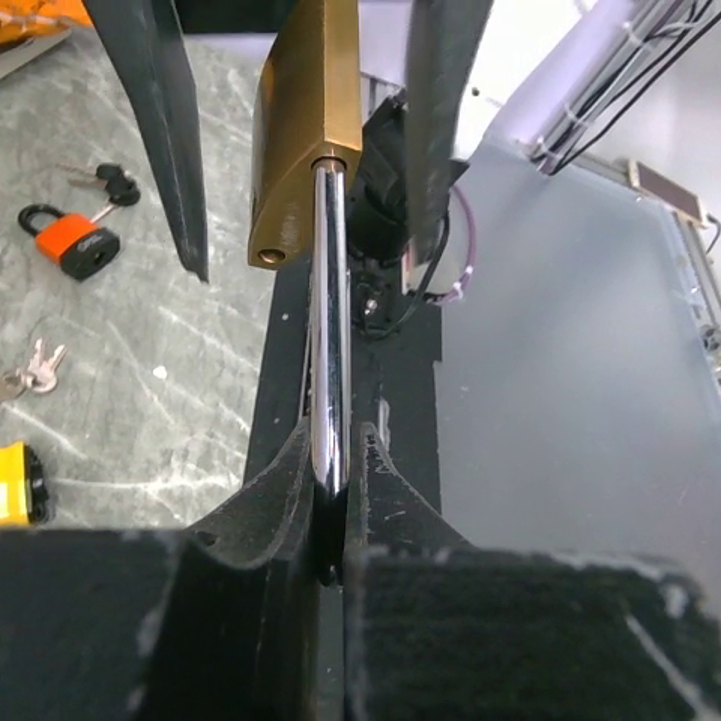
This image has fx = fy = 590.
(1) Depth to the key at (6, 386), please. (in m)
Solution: 0.383 m.
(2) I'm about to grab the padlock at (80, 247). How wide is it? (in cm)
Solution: 4.1 cm.
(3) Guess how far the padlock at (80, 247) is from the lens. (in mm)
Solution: 430 mm.
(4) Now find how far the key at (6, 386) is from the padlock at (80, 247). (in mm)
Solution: 114 mm.
